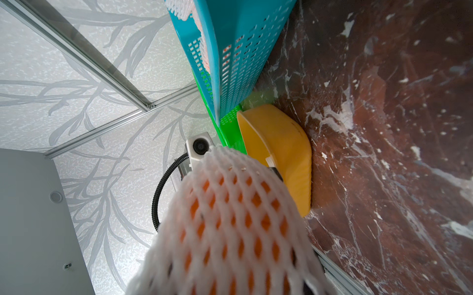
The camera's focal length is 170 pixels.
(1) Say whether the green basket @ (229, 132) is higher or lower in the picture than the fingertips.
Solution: Higher
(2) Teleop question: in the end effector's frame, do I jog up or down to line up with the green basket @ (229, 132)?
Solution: Down
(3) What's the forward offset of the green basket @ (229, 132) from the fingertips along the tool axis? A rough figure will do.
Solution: Around 0.42 m
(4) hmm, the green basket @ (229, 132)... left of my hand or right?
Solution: Left
